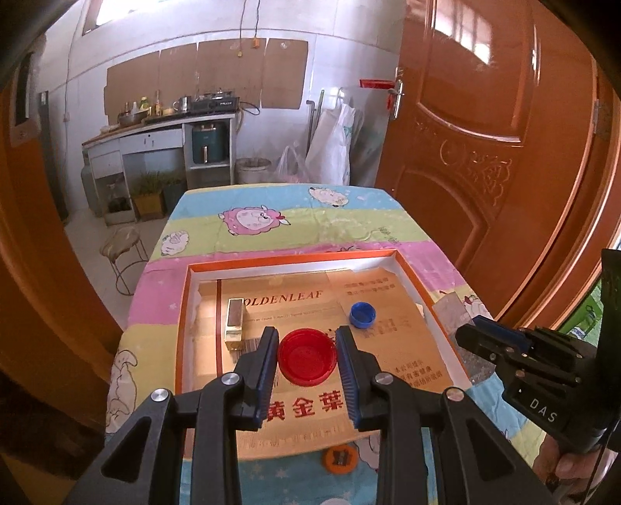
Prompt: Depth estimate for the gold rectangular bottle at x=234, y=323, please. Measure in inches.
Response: Roughly 9.4 in.

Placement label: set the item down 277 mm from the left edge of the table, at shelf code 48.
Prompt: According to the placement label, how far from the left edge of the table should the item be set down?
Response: The item should be set down 277 mm from the left edge of the table.

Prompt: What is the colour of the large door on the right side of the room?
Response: Reddish brown

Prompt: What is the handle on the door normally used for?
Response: It is normally used for opening and closing the door.

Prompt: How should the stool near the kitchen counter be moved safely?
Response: It should be lifted by its seat with a steady grip and set down with all of its legs level on the floor.

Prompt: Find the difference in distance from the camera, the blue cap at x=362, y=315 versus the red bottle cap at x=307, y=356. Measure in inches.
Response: Roughly 6.3 in.

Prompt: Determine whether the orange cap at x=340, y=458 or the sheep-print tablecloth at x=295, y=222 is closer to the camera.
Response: The orange cap.

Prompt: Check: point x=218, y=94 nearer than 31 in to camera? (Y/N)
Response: N.

